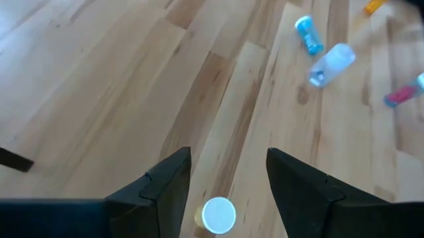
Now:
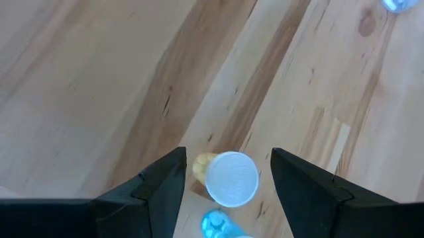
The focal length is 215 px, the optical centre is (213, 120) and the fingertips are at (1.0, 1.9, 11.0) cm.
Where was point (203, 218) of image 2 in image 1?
out of view
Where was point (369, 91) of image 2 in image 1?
[315, 143]
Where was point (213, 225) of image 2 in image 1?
out of view
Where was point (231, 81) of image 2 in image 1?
[214, 150]
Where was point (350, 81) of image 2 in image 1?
[300, 137]
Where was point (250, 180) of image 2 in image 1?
[231, 214]
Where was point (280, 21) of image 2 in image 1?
[243, 103]
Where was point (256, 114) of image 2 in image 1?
[235, 170]
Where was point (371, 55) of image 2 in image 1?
[311, 116]
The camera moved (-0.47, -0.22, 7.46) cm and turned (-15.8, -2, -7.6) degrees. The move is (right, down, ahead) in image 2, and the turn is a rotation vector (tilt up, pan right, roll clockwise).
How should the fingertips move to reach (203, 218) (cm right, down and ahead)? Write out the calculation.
In image 1: out of view, so can't triangulate
Depth ≈ 15.9 cm
Right of the camera = (x − centre x) × depth / focal length = (203 − 213) × 15.9 / 215 = -0.7 cm
Down from the camera = (y − centre y) × depth / focal length = (218 − 120) × 15.9 / 215 = 7.2 cm
Offset = (right, down, depth) − fingertips = (-0.7, 7.2, 15.9) − (1.0, 1.9, 11.0) = (-1.7, 5.3, 4.9) cm
Would the fingertips close on that exact spot? no
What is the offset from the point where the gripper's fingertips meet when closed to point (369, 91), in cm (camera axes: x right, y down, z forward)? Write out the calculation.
In image 1: (315, 143)
Lens distortion: small
Corrected for the turn = (315, 143) rotated by (15.8, 2, 7.6) degrees = (324, 97)
Parallax in x = 324 − 369 = -45 px
Pixels from centre = 324 − 213 = 111 px
Depth = (focal length × move right − pixels from centre × move ahead) / parallax = (215 × (-0.47) − 111 × 7.46) / (-45) = (-101.05 − 828.06) / (-45) = -929.11 / (-45) = 20.6 cm
Right of the camera ≈ 15.1 cm
Down from the camera ≈ -2.9 cm
Offset = (right, down, depth) − fingertips = (15.1, -2.9, 20.6) − (1.0, 1.9, 11.0) = (14.1, -4.8, 9.6) cm
Would the fingertips close on that exact spot? no
